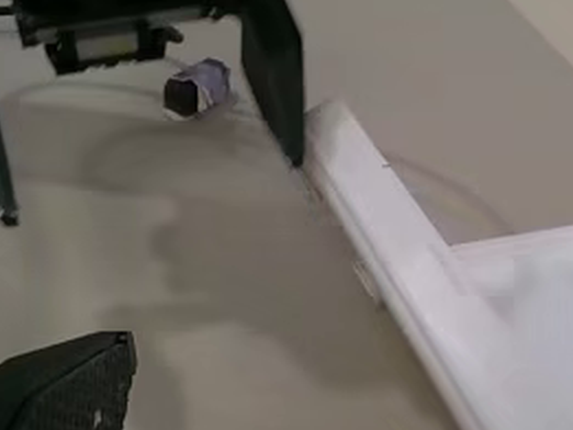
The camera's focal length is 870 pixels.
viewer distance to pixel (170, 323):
11.7in.
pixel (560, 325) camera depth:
11.8in.
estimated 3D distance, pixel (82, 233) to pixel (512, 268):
6.4in.
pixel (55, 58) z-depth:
10.9in.
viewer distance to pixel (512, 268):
12.8in.
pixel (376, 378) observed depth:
10.9in.
